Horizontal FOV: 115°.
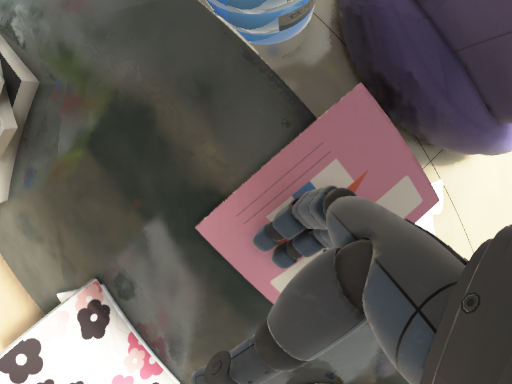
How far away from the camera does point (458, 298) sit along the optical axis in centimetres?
3.5

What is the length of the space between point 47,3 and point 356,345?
22.80 inches

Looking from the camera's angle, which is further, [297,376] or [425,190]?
[297,376]

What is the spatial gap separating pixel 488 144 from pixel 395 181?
0.334 metres

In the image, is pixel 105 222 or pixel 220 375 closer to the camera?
pixel 220 375

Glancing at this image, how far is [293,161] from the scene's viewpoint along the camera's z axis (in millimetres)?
200

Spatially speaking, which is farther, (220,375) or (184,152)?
(184,152)

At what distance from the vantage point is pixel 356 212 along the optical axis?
0.280 feet

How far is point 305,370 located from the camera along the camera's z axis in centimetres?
26.8

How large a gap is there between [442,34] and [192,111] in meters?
0.398

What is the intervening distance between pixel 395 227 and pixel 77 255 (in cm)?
33.9

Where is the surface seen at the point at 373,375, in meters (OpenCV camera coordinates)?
(0.164, 0.255, 0.263)

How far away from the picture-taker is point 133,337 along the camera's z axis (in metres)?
0.274

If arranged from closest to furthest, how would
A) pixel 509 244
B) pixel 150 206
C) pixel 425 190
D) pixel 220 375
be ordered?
pixel 509 244, pixel 220 375, pixel 425 190, pixel 150 206

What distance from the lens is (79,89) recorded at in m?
0.207

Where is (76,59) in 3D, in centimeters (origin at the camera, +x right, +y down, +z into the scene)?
(-19.3, -14.2, 19.9)

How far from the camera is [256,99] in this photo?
0.195 m

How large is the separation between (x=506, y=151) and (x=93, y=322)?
73.7cm

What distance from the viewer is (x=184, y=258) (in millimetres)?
240

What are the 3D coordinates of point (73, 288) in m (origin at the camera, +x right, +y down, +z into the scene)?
(-0.262, 0.138, 0.281)

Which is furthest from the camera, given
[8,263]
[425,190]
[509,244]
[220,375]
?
[8,263]

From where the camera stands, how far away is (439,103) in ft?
1.031

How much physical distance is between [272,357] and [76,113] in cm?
27.9
